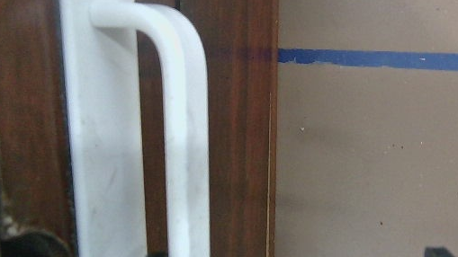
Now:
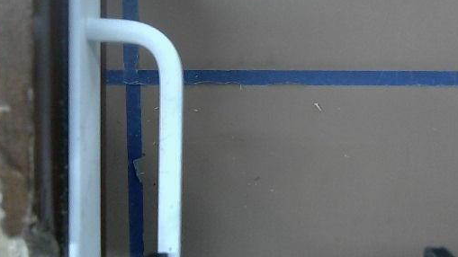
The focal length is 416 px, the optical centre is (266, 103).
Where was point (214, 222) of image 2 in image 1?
out of view
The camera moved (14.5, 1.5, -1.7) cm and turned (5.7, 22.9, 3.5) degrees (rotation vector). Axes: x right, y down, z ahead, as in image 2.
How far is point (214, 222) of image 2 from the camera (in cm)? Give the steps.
Match in image 1: out of view, so can't triangulate
Depth ≈ 28.1 cm
